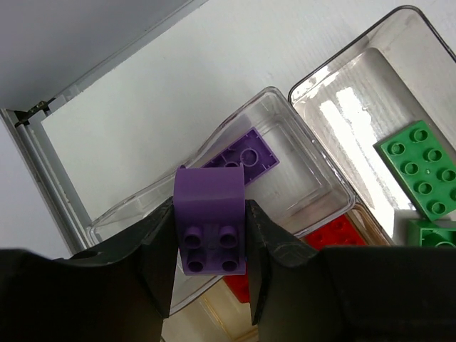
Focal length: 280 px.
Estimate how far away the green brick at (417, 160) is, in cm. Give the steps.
Actual size ~ 6.5 cm
Opposite edges: (397, 130), (452, 210)
Size in the image = sqrt((452 - 397)**2 + (210 - 130)**2) = 97 px
Distance from the camera = focal length * actual size / size in the image = 280 * 6.5 / 97 = 18.8 cm
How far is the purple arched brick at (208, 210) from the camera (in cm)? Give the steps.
Actual size ~ 5.4 cm
Opposite edges: (208, 167), (210, 274)
Size in the image = sqrt((210 - 208)**2 + (274 - 167)**2) = 107 px
Distance from the camera = focal length * actual size / size in the image = 280 * 5.4 / 107 = 14.1 cm
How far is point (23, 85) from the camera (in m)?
0.266
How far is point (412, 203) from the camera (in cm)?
20.2
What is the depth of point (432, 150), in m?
0.183
